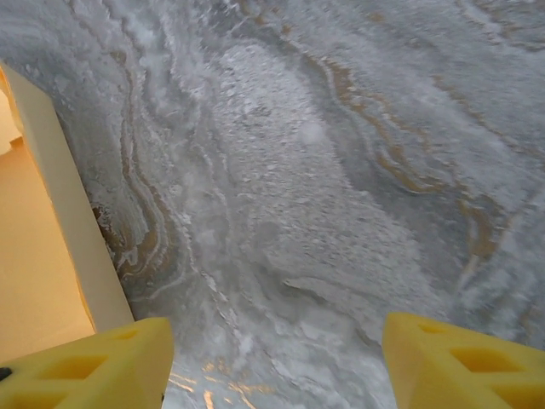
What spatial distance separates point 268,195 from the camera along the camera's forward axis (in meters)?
0.16

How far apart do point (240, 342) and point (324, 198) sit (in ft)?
0.26

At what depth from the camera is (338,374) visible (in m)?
0.15

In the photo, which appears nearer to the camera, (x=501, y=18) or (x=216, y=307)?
(x=216, y=307)

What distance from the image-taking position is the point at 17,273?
0.521ft

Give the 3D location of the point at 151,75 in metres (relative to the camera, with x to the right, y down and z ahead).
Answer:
(-0.066, -0.069, 0.177)

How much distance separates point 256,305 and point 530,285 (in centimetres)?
12.6

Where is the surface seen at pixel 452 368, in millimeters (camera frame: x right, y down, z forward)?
(34, 31, 62)

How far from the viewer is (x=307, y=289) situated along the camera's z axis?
0.15m

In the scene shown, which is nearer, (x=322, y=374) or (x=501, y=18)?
(x=322, y=374)

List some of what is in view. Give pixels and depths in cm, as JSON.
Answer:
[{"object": "box", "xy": [34, 281], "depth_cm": 15.8}]

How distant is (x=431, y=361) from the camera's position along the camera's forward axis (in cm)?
6.7

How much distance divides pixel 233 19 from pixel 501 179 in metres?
0.16

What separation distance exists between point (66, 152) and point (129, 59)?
0.198ft

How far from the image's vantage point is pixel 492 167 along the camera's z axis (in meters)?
0.16

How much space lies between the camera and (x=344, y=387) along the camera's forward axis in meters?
0.15

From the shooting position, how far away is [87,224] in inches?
5.88

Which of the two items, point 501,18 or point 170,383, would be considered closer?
point 170,383
